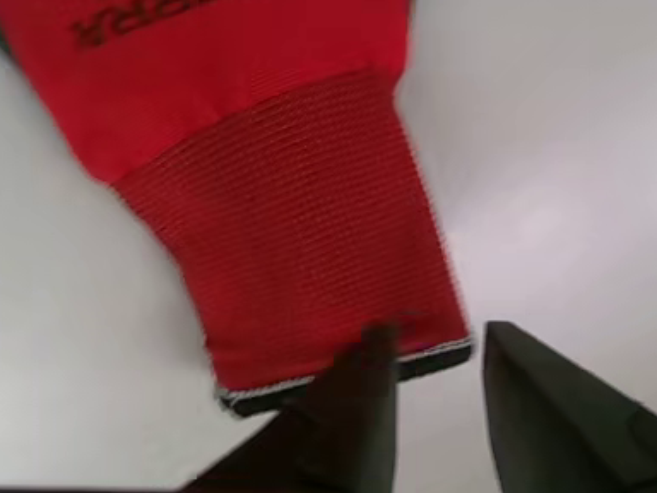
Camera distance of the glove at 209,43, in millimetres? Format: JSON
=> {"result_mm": 159}
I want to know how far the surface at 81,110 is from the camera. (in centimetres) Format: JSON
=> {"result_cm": 16.4}
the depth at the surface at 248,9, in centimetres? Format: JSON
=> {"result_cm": 15.7}
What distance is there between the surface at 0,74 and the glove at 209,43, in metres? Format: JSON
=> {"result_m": 0.057}
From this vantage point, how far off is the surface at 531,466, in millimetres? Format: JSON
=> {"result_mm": 80}
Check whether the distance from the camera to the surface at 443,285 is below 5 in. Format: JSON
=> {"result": false}
